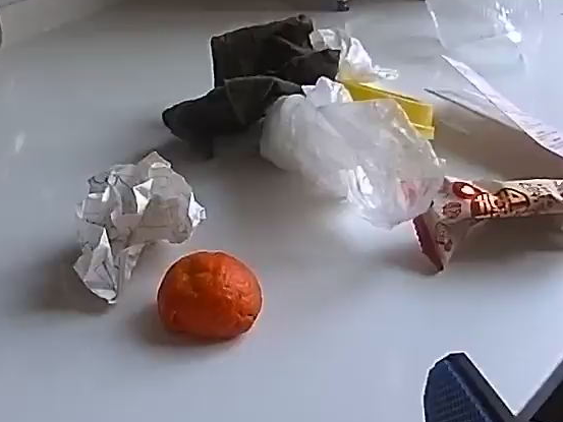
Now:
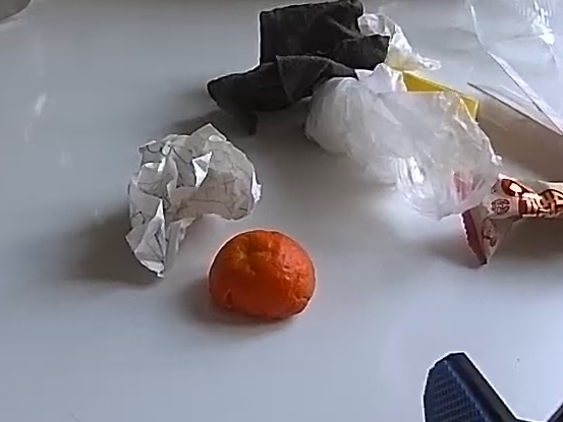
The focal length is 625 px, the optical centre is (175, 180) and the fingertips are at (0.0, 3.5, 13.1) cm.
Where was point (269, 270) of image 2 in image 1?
[211, 291]
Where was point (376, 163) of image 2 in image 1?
[325, 177]
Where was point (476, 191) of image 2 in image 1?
[424, 196]
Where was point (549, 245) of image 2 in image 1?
[510, 245]
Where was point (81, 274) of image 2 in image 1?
[41, 304]
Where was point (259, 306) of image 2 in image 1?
[204, 326]
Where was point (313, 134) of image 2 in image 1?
[266, 154]
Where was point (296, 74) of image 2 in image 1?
[245, 95]
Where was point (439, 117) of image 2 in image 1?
[377, 125]
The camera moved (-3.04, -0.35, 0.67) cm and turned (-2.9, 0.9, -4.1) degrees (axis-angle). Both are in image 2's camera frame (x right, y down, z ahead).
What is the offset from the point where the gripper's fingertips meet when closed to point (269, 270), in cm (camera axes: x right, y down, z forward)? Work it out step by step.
Match in image 1: (211, 291)
Lens distortion: small
With the camera's turn undone = (211, 291) rotated by (2.9, -0.9, 4.1) degrees = (194, 261)
Disparity in x = 194 - 269 = -75 px
Pixels from centre = 194 - 175 = 19 px
Depth = (focal length * move right - pixels from centre * move ahead) / disparity = (625 * (-3.04) - 19 * 0.67) / (-75) = (-1900 - 12.73) / (-75) = -1912.73 / (-75) = 25.5 cm
Right of the camera = (x - centre x) * depth / focal length = (269 - 175) * 25.5 / 625 = 3.8 cm
Down from the camera = (y - centre y) * depth / focal length = (270 - 180) * 25.5 / 625 = 3.7 cm
From the fingertips = (right, down, depth) - fingertips = (3.8, 3.7, 25.5) - (0.0, 3.5, 13.1) = (3.8, 0.2, 12.4) cm
Would the fingertips close on that exact spot? no
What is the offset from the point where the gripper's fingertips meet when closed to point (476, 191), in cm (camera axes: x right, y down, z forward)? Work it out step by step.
Match in image 1: (424, 196)
Lens distortion: too large to triangulate
Depth: about 27.0 cm
Right of the camera: about 14.2 cm
Down from the camera: about 0.5 cm
From the fingertips = (right, down, depth) - fingertips = (14.2, 0.5, 27.0) - (0.0, 3.5, 13.1) = (14.2, -3.0, 13.9) cm
Would the fingertips close on that exact spot? no
